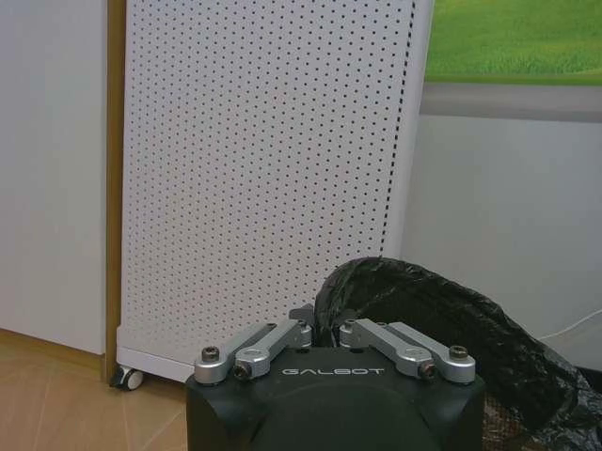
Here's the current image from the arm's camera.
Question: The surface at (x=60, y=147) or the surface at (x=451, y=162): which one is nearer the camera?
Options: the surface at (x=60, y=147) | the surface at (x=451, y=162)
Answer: the surface at (x=60, y=147)

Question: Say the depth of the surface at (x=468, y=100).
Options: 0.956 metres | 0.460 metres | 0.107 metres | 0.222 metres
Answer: 0.956 metres

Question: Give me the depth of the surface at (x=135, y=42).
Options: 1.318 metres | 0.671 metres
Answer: 0.671 metres

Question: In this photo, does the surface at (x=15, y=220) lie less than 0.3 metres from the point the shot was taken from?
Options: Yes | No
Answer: No

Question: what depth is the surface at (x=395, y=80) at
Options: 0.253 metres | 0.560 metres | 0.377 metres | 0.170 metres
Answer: 0.560 metres

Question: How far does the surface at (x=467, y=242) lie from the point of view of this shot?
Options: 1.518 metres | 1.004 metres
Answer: 1.004 metres

